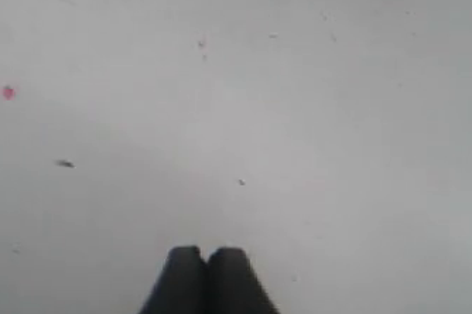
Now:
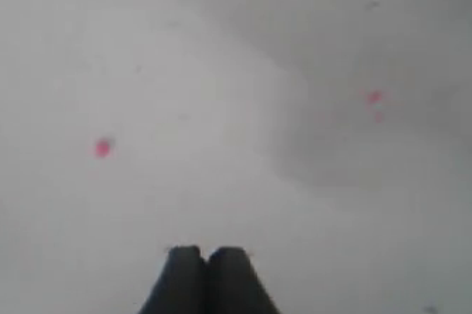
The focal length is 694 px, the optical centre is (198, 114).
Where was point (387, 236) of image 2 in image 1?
[204, 142]
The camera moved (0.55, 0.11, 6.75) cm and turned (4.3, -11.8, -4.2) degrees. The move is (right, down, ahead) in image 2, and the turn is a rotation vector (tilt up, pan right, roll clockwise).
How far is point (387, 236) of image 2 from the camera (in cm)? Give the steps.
In image 1: (204, 142)
Lens distortion: small
With the camera's turn undone = (204, 142) rotated by (-4.3, 11.8, 4.2) degrees = (346, 202)
Disparity in x = 346 − 387 = -41 px
Pixels from centre = 346 − 198 = 148 px
Depth = (focal length × move right − pixels from centre × move ahead) / disparity = (694 × 0.55 − 148 × 6.75) / (-41) = (381.7 − 999) / (-41) = -617.3 / (-41) = 15.1 cm
